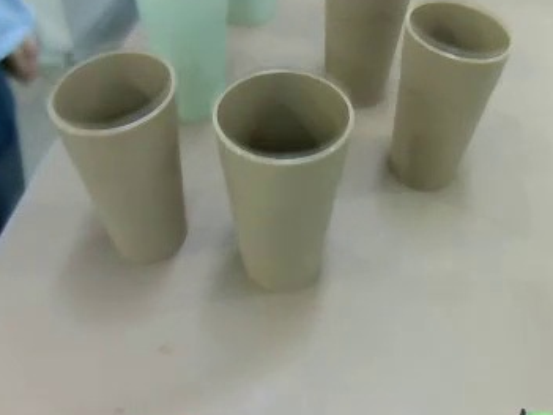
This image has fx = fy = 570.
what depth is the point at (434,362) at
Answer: Maybe 16.4 inches.
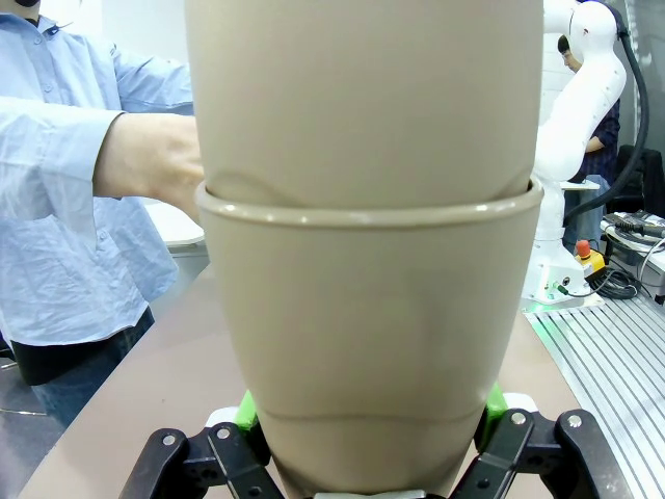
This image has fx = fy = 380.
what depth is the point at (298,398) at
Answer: Maybe 3.0 inches.
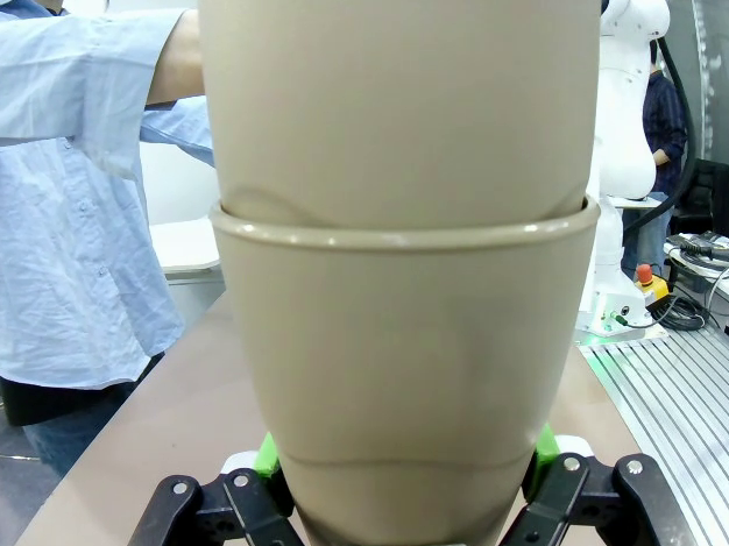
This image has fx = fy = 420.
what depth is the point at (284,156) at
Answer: Maybe 2.3 inches.
